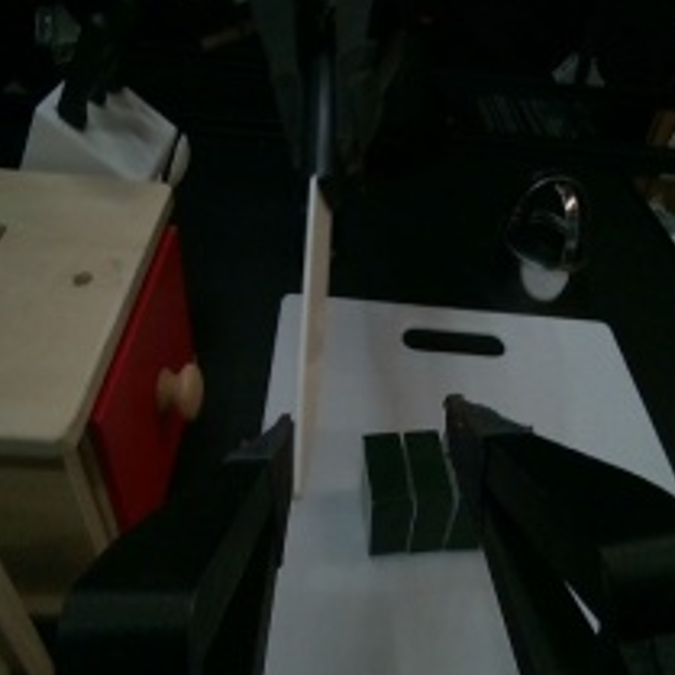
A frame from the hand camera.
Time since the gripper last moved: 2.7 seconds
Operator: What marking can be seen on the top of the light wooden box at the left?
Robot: Dark round spots
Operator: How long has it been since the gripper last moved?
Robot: It has been 2.7 seconds since the gripper last moved.
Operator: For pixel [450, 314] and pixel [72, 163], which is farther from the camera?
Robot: pixel [450, 314]
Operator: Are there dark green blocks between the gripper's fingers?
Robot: Yes, there are.
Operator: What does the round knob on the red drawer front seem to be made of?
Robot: The knob seems to be made of wood.
